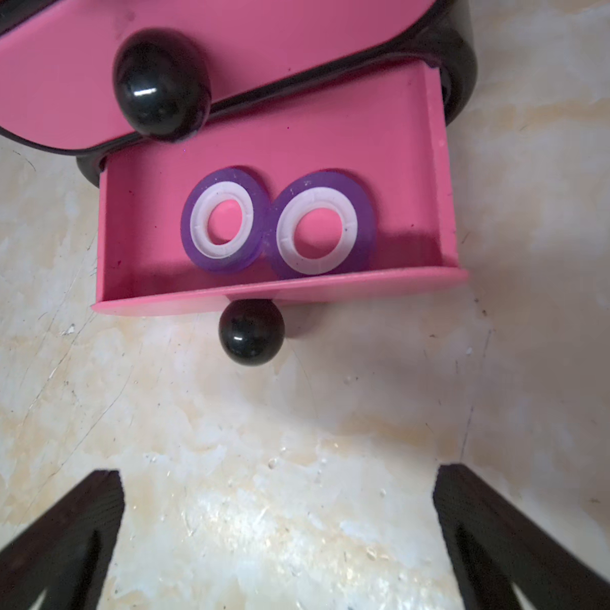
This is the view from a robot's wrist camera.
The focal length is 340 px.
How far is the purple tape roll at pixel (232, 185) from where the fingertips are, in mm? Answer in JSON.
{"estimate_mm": 144}
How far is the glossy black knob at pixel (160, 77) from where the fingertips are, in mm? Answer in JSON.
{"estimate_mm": 122}
